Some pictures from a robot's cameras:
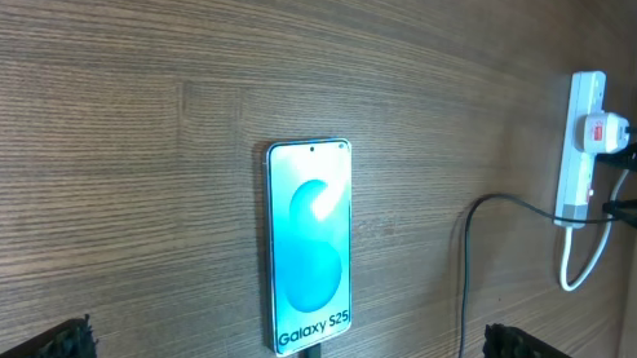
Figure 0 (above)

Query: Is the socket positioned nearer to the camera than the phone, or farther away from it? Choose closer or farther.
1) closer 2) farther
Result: 2
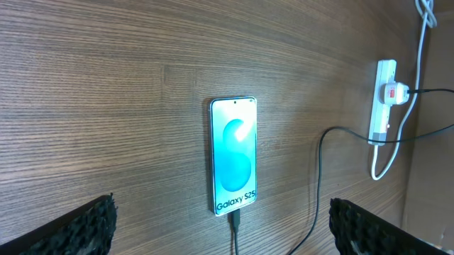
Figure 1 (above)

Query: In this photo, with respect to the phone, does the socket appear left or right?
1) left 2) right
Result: 2
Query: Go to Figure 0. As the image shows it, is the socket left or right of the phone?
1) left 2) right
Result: 2
